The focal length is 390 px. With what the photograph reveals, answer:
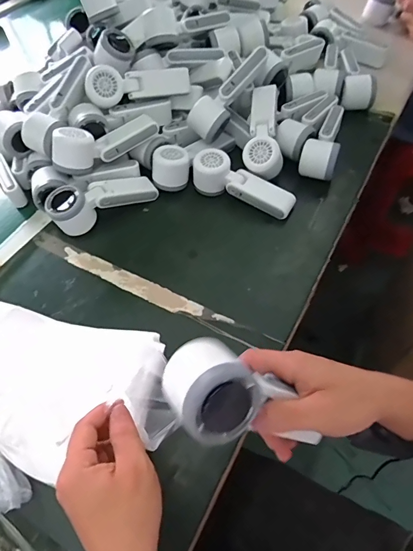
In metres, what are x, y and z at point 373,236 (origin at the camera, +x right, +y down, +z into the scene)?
(0.601, -0.139, 1.397)

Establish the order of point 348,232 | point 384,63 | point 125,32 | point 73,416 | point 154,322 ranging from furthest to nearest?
point 348,232
point 384,63
point 125,32
point 154,322
point 73,416

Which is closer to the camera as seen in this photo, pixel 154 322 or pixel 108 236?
pixel 154 322

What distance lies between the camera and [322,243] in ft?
1.826

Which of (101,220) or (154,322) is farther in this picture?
(101,220)

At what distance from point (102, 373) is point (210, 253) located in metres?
0.241

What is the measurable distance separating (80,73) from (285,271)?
1.458ft

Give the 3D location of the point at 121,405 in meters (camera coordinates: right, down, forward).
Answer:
(-0.073, 0.112, 0.333)

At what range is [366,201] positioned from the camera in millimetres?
1289

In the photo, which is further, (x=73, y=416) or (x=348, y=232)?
(x=348, y=232)

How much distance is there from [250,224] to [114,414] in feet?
1.218

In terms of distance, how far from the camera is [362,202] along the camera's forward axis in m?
1.300

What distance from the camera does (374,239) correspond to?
1.398m

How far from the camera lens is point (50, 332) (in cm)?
43.7

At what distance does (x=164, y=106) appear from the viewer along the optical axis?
2.135 ft

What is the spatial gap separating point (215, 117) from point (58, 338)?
423mm

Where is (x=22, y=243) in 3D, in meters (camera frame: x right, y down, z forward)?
(-0.279, -0.048, 0.586)

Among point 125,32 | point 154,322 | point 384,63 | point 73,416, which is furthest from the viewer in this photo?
point 384,63

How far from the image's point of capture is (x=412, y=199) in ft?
5.081

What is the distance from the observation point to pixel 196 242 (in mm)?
582

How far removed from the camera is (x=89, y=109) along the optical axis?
2.029 feet

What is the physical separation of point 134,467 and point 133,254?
13.56 inches

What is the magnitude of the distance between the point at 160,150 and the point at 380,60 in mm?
520
